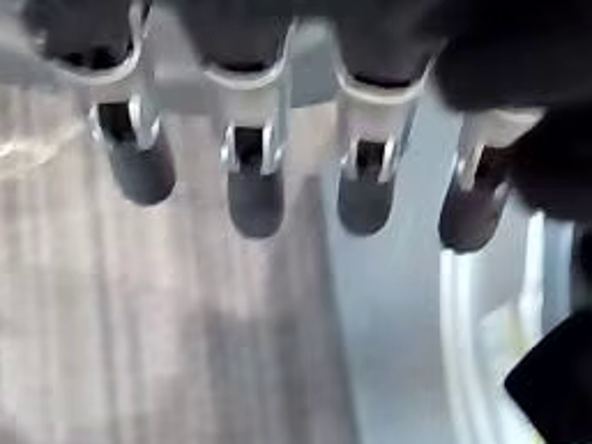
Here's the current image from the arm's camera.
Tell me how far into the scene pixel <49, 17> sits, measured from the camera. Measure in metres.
Looks like 0.090 m.
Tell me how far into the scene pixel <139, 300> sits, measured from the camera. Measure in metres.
Looks like 0.600 m.
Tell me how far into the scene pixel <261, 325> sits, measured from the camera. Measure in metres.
Looks like 0.609 m.
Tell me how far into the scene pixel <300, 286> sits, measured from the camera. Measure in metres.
Looks like 0.630 m.
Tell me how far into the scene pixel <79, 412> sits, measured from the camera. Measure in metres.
Looks like 0.557 m.
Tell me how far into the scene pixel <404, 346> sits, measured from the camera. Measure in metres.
Looks like 0.535 m.
